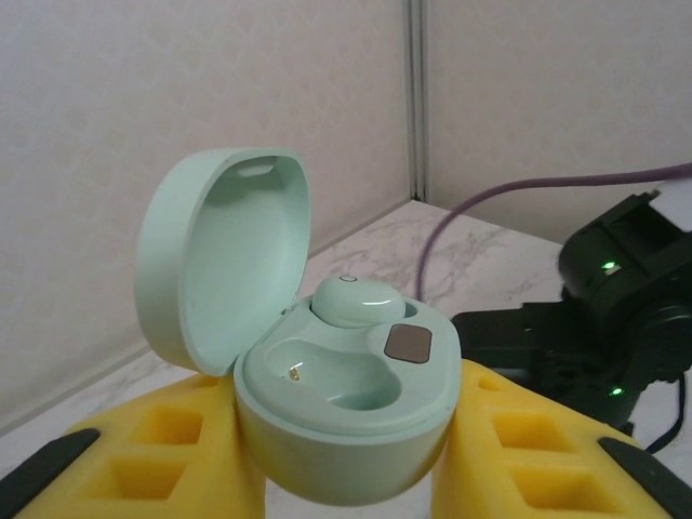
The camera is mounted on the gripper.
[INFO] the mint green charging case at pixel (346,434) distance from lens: 0.06 m.
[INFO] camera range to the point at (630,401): 0.26 m.
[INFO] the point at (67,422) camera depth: 0.54 m.
